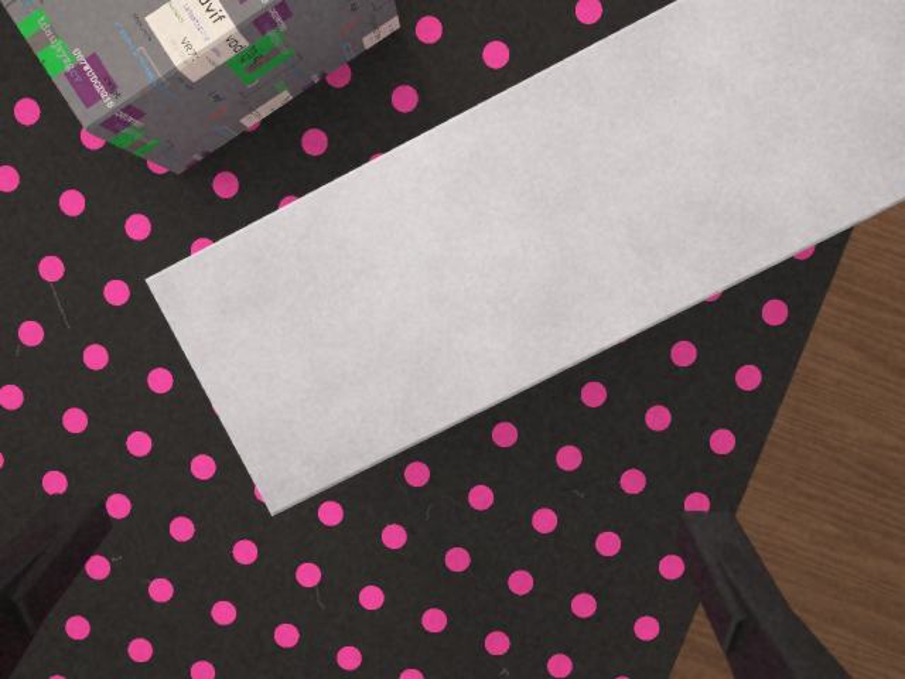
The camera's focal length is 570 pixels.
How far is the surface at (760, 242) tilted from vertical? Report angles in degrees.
Around 90 deg.
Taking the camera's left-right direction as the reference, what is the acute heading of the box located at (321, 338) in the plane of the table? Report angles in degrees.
Around 27 deg.
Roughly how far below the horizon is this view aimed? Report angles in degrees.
Around 86 deg.
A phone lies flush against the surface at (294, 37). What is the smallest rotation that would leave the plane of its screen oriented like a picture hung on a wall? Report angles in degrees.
Around 0 deg.
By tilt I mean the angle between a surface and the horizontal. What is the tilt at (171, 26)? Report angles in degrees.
Around 0 deg.
